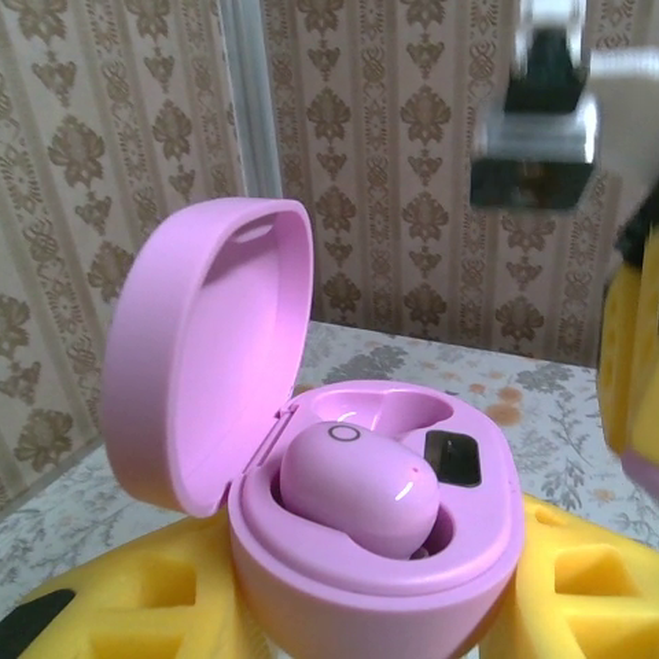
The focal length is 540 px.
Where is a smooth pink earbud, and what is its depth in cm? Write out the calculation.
Location: (349, 479)
Edges: (287, 449), (434, 521)
Apparent size = sqrt((434 - 287)^2 + (521 - 449)^2) = 164 px
Physical size: about 2.0 cm
Depth = focal length * physical size / apparent size = 540 * 2.0 / 164 = 6.6 cm
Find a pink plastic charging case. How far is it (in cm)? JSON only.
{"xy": [209, 330], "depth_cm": 8.0}
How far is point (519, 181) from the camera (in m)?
0.189
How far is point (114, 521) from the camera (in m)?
0.492
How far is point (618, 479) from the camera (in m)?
0.505
